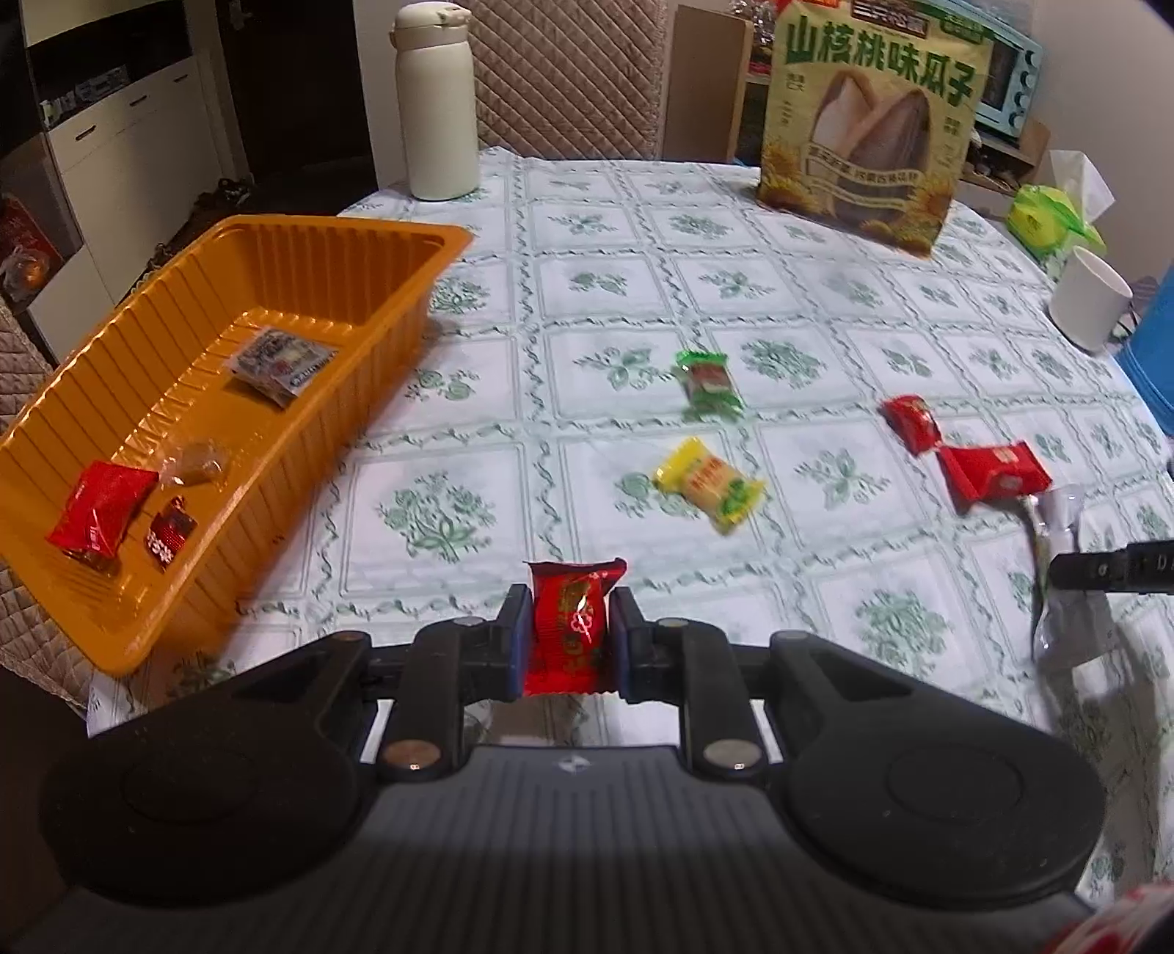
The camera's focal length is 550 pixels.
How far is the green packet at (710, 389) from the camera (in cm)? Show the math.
Physical size: about 3.6 cm
Endpoints: (700, 350), (717, 413)
Size in the image = sqrt((717 - 700)^2 + (413 - 350)^2) = 65 px
Distance = focal length * physical size / size in the image = 550 * 3.6 / 65 = 30.5 cm
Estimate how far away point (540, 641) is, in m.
0.130
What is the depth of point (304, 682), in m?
0.078
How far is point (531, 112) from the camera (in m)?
0.921
